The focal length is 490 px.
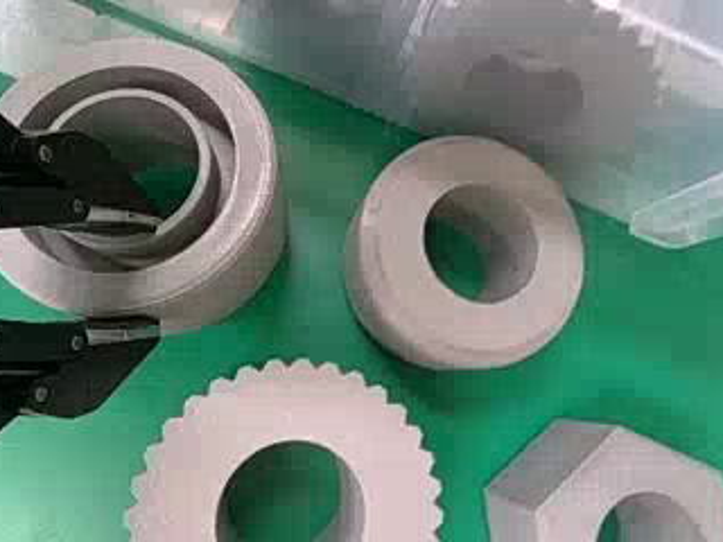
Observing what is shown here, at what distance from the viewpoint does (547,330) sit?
0.640ft

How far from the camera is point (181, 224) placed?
146 mm

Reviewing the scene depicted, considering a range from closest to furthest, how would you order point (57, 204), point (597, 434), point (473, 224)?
point (57, 204) → point (597, 434) → point (473, 224)

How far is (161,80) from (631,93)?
0.544 ft

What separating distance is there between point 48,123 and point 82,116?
12 mm

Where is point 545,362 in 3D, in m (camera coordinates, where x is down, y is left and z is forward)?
(0.046, -0.092, 0.245)

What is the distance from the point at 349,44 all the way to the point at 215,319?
4.97 inches

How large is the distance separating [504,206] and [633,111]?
0.194 feet

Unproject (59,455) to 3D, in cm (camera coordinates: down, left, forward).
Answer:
(7.5, 12.3, 19.5)

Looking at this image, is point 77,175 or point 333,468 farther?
point 333,468

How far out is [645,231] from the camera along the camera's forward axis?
255mm

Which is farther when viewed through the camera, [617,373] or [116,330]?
[617,373]

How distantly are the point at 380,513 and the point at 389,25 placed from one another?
179 millimetres

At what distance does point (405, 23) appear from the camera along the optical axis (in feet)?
0.602

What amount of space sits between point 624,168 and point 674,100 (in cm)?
5.1

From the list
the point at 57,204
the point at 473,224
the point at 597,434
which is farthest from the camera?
the point at 473,224

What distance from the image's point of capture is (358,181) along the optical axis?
0.245 metres

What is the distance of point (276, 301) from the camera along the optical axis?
0.225 metres

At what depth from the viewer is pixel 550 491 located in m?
0.184

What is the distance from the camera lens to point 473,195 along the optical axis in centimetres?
21.1

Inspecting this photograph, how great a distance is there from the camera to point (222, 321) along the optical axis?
21.8cm

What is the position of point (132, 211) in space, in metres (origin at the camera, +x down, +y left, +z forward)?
(-0.017, 0.065, 0.137)

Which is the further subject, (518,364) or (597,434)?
(518,364)
